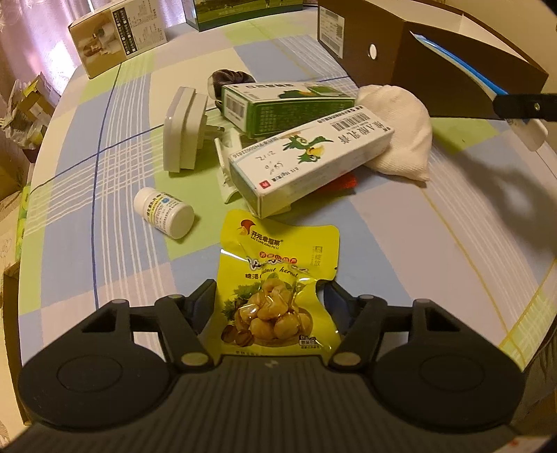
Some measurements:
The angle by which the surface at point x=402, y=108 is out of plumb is 50°.
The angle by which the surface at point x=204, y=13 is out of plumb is 1°.
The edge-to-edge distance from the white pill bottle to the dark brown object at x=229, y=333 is 7.7 centimetres.
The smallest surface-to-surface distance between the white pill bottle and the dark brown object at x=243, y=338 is 8.5 centimetres.
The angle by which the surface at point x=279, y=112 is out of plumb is 21°.
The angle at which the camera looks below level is 61°.
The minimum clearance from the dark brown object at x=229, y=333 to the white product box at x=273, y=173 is 6.5 centimetres.
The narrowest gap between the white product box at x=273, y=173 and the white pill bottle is 3.9 centimetres.
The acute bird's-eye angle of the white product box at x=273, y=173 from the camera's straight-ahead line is 58°.
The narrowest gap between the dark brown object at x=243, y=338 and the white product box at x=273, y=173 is 6.7 centimetres.
